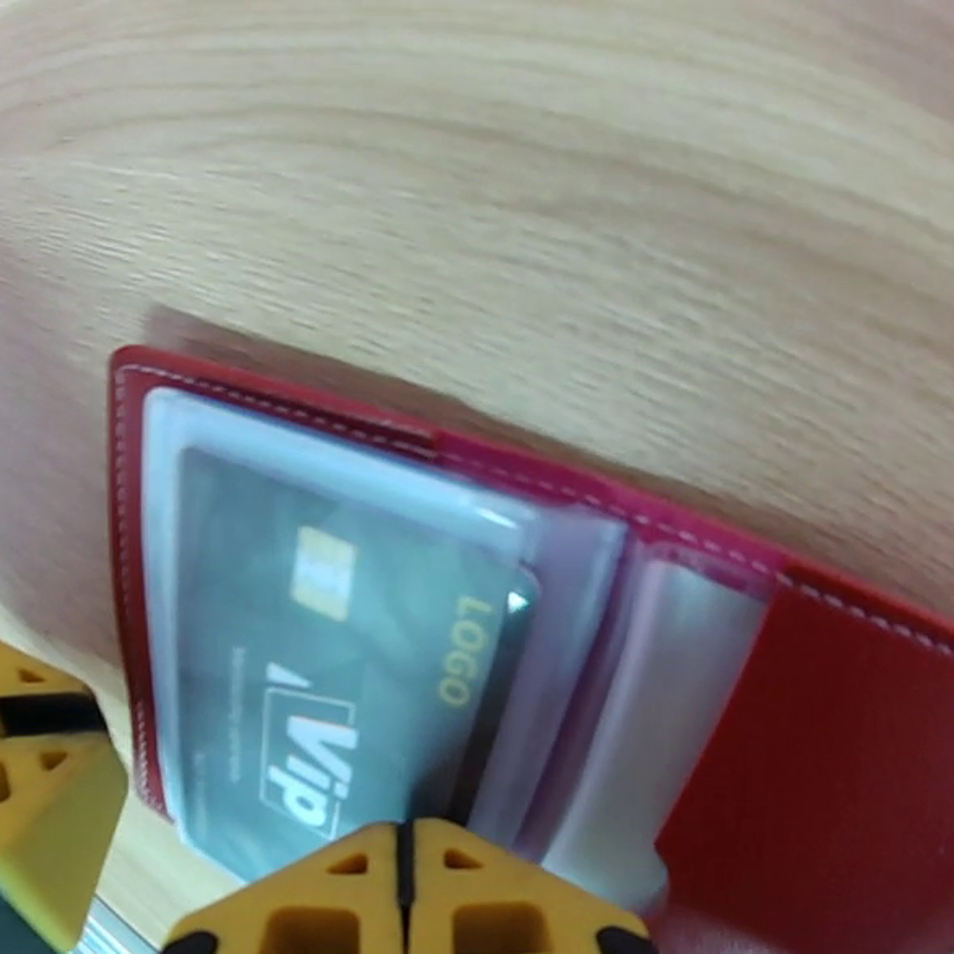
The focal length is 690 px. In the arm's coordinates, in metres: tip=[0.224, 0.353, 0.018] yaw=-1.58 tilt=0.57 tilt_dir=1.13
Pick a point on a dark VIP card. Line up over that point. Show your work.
Dark VIP card: pixel (350, 636)
Spot straight below the gripper: (454, 804)
Error right in the picture ≈ -0.012 m
Error up in the picture ≈ 0.031 m
Picture right, in the arm's axes = (cos(yaw), sin(yaw)) = (cos(-1.58), sin(-1.58)) = (-0.009, -1.000)
Picture up, in the arm's axes = (-sin(yaw), cos(yaw)) = (1.000, -0.009)
Move = error right × picture right + error up × picture up = -0.012 × (-0.009, -1.000) + 0.031 × (1.000, -0.009) = (0.031, 0.012) m
New position = tip + move = (0.224, 0.353) + (0.031, 0.012) = (0.255, 0.365) m
Distance to move = √(0.031² + 0.012²) = 0.033 m
Lined up already (within 0.02 m)? 0.033 ≥ 0.02, so no
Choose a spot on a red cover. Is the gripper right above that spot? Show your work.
Red cover: pixel (842, 842)
Spot straight below the gripper: (454, 804)
Error right in the picture ≈ 0.059 m
Error up in the picture ≈ 0.013 m (measured parallel to the ground, though from here the point appears below the landing spot)
Picture right, in the arm's axes = (cos(yaw), sin(yaw)) = (cos(-1.58), sin(-1.58)) = (-0.009, -1.000)
Picture up, in the arm's axes = (-sin(yaw), cos(yaw)) = (1.000, -0.009)
Move = error right × picture right + error up × picture up = 0.059 × (-0.009, -1.000) + 0.013 × (1.000, -0.009) = (0.012, -0.059) m
New position = tip + move = (0.224, 0.353) + (0.012, -0.059) = (0.236, 0.294) m
Distance to move = √(0.012² + (-0.059)²) = 0.060 m
Lined up (within 0.02 m)? 0.060 ≥ 0.02, so no
